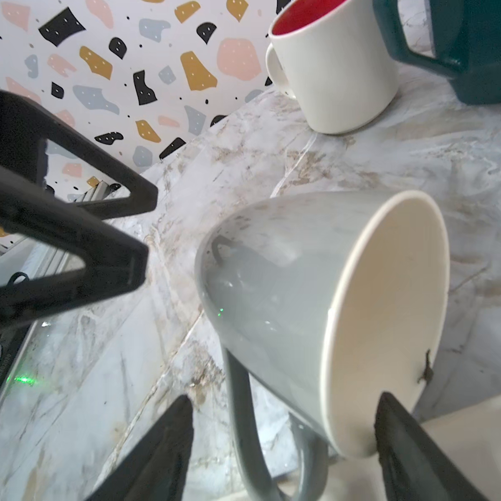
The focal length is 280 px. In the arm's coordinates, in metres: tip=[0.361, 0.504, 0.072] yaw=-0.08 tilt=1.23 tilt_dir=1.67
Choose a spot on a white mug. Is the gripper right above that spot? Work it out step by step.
White mug: at (330, 65)
Going straight down, the gripper lands at: (329, 435)
Gap right in the picture: about 0.042 m
Gap up in the picture: about 0.190 m
Picture right, in the arm's axes = (cos(yaw), sin(yaw)) = (cos(-0.08), sin(-0.08)) = (0.997, -0.080)
Picture up, in the arm's axes = (-sin(yaw), cos(yaw)) = (0.080, 0.997)
Move = gap right * picture right + gap up * picture up = 0.042 * (0.997, -0.080) + 0.190 * (0.080, 0.997) = (0.057, 0.186) m
Target = tip + move = (0.361, 0.504) + (0.057, 0.186) = (0.418, 0.690) m
Length of the move = sqrt(0.057^2 + 0.186^2) = 0.195 m
Lined up (within 0.02 m)? 0.195 >= 0.02, so no
